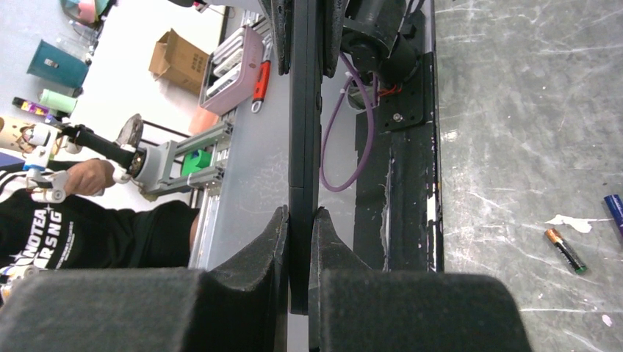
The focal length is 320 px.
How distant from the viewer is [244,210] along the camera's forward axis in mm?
654

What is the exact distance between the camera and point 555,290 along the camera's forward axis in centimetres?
29.0

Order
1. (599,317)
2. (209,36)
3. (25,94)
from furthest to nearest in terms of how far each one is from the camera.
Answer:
1. (209,36)
2. (25,94)
3. (599,317)

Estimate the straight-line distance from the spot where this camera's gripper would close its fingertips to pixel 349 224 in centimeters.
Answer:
32.3

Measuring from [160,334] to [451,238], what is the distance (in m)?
0.382

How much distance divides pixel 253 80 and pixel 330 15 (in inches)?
26.60

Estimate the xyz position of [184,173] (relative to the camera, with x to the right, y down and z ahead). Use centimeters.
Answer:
(-37.9, -0.3, 91.0)

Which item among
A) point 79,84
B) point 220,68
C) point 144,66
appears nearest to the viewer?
point 220,68

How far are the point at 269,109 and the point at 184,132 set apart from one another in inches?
91.49

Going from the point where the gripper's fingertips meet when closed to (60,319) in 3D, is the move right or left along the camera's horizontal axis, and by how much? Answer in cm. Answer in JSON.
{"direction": "left", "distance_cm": 1.9}

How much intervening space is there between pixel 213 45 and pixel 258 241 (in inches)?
134.81

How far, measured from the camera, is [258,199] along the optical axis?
632 mm

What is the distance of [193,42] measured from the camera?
9.719ft

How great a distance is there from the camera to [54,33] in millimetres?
2279

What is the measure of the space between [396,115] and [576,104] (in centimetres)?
20.1

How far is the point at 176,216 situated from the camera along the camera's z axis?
1054 mm

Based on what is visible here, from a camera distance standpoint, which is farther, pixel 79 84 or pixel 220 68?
pixel 79 84

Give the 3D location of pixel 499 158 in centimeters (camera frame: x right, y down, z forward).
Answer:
(20.7, -1.9, 35.8)

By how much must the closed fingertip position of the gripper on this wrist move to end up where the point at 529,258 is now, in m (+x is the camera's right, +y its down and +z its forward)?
(0.214, 0.064, 0.161)

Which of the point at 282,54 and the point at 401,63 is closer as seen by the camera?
the point at 282,54

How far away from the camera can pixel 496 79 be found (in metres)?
0.389

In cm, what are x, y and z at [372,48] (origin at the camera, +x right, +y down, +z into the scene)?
(6.7, -15.1, 38.2)

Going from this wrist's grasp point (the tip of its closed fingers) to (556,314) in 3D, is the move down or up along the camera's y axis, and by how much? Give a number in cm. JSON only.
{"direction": "down", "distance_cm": 10.8}

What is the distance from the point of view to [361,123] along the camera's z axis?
0.508 m

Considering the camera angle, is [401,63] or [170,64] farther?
[170,64]

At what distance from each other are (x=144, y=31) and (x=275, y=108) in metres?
2.602

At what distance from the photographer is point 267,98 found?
2.387ft
